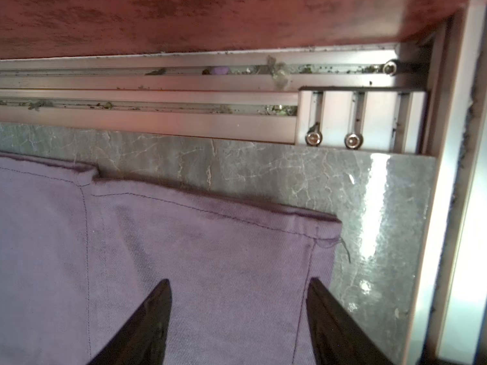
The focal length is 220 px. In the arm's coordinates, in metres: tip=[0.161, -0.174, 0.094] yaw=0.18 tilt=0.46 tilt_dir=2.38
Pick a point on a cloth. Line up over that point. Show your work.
Cloth: pixel (70, 241)
Spot straight below the gripper: (266, 230)
Error right in the image ≈ -0.207 m
Error up in the image ≈ -0.033 m
Image right, in the arm's axes = (cos(yaw), sin(yaw)) = (cos(0.18), sin(0.18)) = (0.984, 0.179)
Image up, in the arm's axes = (-sin(yaw), cos(yaw)) = (-0.179, 0.984)
Move = error right × image right + error up × image up = -0.207 × (0.984, 0.179) + (-0.033) × (-0.179, 0.984) = (-0.198, -0.070) m
New position = tip + move = (0.161, -0.174) + (-0.198, -0.070) = (-0.037, -0.244) m
Distance to move = √((-0.198)² + (-0.070)²) = 0.210 m
Lined up already (within 0.02 m)? 0.210 ≥ 0.02, so no
